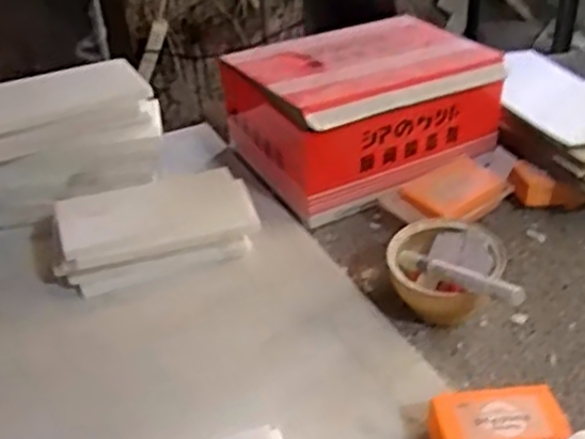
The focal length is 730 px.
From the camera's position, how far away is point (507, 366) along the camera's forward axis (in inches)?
22.69

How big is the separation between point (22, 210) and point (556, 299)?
503 mm

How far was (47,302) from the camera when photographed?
696 millimetres

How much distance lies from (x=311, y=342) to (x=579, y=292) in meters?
0.250

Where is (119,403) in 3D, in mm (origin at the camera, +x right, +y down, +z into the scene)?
(-128, 140, 586)

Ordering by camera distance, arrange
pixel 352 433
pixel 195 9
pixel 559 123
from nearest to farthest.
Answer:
pixel 352 433 < pixel 559 123 < pixel 195 9

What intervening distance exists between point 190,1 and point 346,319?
5.215 ft

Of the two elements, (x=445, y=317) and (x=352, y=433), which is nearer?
(x=352, y=433)

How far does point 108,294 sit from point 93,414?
0.133m

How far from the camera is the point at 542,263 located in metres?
0.677

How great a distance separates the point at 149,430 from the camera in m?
0.569

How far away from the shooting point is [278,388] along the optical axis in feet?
1.914

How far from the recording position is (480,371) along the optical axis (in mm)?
578

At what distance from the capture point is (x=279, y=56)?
79.1 centimetres

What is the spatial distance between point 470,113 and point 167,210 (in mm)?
320

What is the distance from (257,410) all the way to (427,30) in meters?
0.487

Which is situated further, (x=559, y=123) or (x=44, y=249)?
(x=559, y=123)

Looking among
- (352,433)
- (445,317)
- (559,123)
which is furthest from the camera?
(559,123)

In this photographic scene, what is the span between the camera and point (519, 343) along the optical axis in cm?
59.7

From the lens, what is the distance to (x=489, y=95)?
2.477ft

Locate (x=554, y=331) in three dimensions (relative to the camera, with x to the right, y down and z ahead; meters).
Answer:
(0.226, 0.097, 0.602)

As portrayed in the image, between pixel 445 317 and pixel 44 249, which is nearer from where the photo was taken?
pixel 445 317

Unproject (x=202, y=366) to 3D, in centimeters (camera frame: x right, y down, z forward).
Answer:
(-6.8, 11.7, 59.7)
